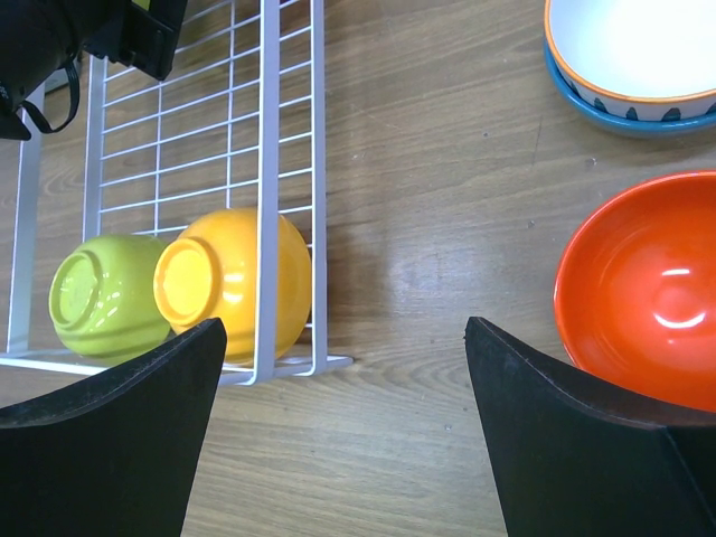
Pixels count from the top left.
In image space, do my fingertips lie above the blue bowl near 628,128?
no
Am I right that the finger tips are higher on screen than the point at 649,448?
yes
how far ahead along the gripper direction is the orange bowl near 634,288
5.5 cm
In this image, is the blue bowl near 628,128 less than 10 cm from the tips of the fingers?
no
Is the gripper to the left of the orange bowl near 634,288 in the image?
yes
